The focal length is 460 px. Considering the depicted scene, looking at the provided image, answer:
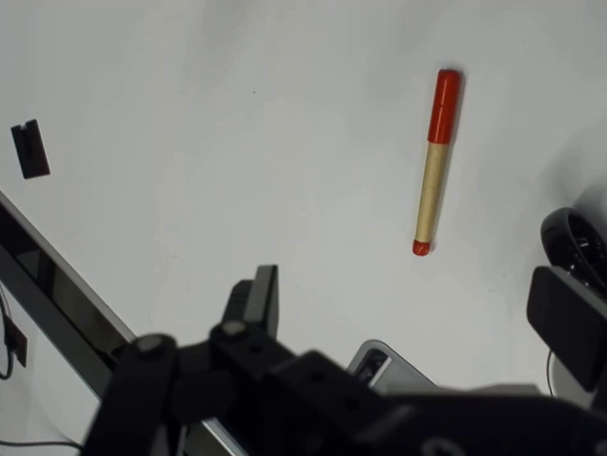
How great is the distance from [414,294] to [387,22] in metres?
0.209

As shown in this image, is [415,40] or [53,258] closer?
[415,40]

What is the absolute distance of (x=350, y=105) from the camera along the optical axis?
1.199ft

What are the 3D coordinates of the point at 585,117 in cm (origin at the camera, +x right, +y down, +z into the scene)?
(17.1, -6.7, 27.7)

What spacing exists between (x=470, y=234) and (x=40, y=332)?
0.773m

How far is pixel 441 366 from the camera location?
379 millimetres

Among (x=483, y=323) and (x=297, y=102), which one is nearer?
(x=483, y=323)

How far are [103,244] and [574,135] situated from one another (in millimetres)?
564

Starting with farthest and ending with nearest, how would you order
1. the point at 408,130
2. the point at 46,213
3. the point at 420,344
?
the point at 46,213 → the point at 420,344 → the point at 408,130

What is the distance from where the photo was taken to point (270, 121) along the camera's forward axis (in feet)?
1.359

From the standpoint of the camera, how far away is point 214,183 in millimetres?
477

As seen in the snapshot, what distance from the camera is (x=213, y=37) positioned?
42.8 centimetres

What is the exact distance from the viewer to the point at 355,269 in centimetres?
40.4

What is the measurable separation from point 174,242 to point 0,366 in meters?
0.704

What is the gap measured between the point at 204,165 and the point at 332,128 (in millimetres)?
160

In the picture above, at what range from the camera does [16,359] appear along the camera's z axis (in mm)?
919

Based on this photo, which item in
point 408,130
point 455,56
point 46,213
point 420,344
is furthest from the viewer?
point 46,213

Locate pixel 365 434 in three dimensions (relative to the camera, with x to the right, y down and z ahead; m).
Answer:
(0.010, 0.034, 0.076)

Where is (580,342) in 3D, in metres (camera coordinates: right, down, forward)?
(0.079, 0.033, 0.131)

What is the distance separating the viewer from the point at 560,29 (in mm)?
273

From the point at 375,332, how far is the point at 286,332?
0.105m

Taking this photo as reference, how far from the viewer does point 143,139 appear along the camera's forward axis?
52.5 centimetres

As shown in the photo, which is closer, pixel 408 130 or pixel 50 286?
pixel 408 130
